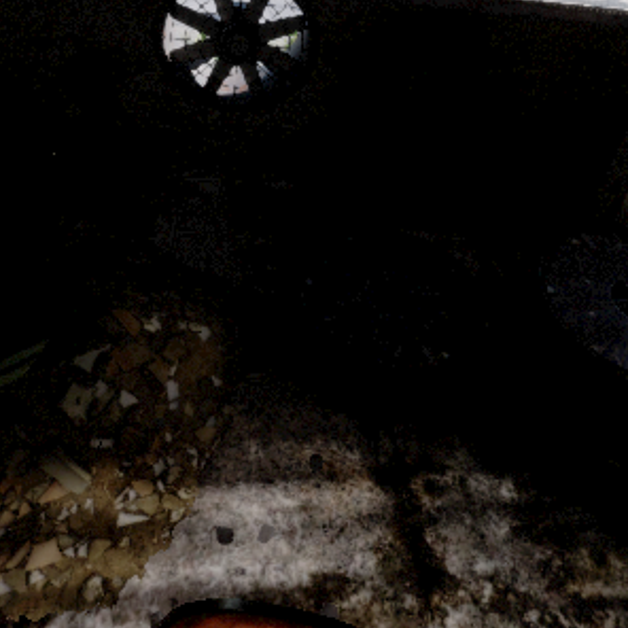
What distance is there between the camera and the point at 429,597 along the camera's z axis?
6.58m

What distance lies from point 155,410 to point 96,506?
95cm

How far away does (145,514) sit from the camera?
6727 millimetres

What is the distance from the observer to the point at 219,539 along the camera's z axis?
21.9ft

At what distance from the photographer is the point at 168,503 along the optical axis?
6.81 m

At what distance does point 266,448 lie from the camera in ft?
23.9

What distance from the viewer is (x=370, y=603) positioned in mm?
6494

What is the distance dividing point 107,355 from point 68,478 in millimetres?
1109

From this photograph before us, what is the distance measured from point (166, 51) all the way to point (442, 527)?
6.56m

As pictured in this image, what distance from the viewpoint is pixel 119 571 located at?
6409mm

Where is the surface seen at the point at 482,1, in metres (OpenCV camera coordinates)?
(1.60, -2.96, 5.88)

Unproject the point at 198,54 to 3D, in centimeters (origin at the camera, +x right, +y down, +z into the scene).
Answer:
(-157, -355, 875)

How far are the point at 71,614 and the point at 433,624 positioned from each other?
118 inches

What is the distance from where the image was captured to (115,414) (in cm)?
690

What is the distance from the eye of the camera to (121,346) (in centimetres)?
707

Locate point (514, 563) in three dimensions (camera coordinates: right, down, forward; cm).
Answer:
(189, 220, 686)
